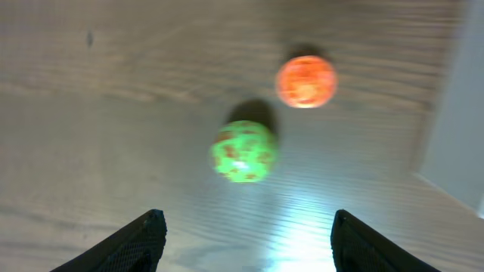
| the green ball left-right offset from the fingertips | 1 millimetre to the right |
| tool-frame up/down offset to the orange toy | 18 millimetres up |
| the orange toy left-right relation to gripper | right |
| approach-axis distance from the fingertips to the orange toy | 176 millimetres |
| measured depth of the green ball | 230 millimetres |
